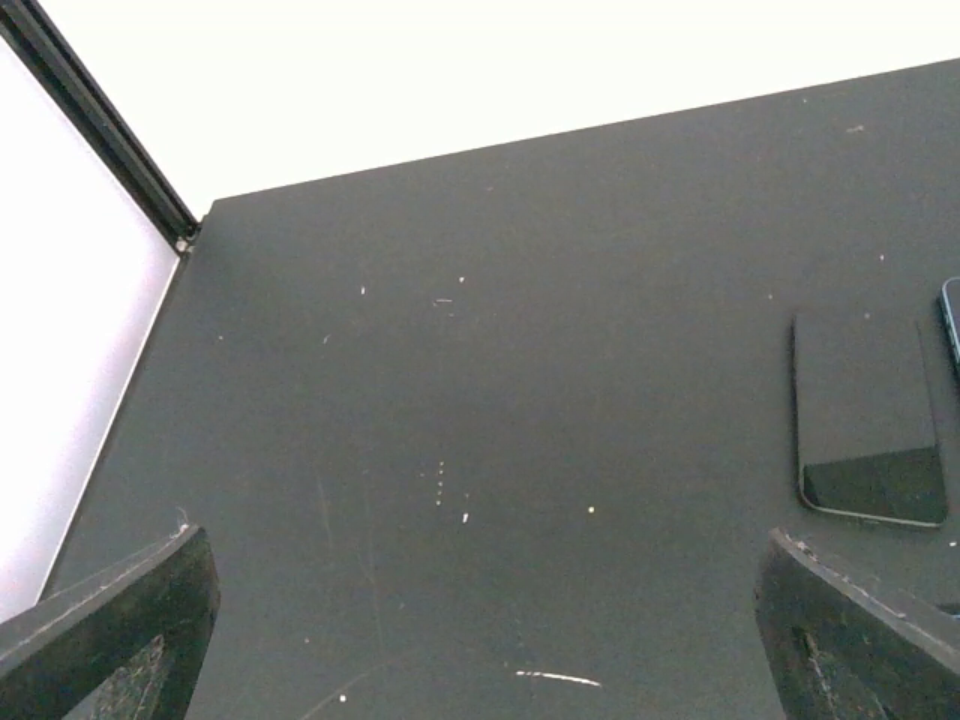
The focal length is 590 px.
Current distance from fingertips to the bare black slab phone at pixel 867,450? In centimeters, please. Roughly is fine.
The bare black slab phone at pixel 867,450 is 31 centimeters away.
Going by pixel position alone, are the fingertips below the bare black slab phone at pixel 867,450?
Yes.
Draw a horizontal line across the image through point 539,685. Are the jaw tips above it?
Yes.
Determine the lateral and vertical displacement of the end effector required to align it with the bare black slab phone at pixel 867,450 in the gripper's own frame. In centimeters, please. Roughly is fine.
To center the bare black slab phone at pixel 867,450 on the tool axis, the gripper moves 21 centimeters to the right and 11 centimeters down.
